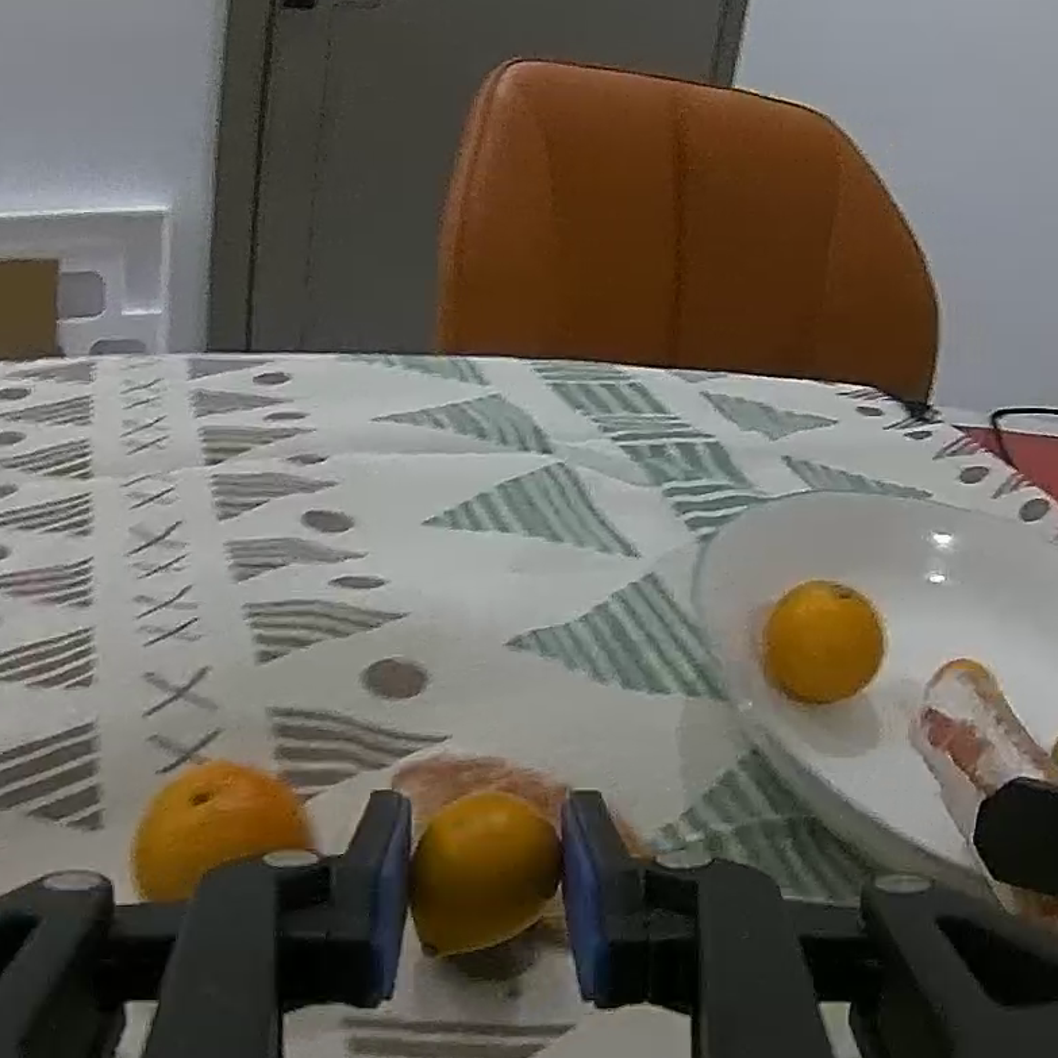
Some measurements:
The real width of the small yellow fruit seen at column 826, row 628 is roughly 3.8 centimetres.
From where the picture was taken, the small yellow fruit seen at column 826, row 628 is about 29.0 centimetres away.
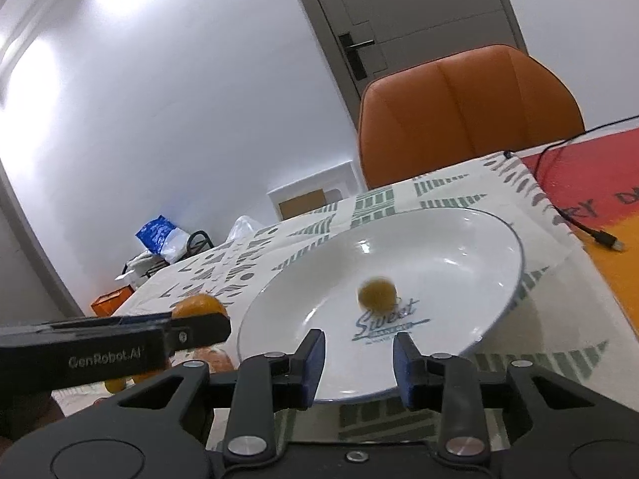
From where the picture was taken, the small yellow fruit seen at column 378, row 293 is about 26.7 centimetres away.
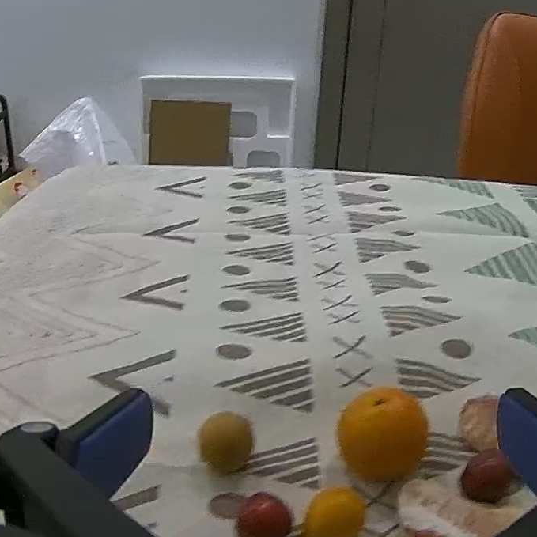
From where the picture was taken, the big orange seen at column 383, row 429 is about 24.3 centimetres away.
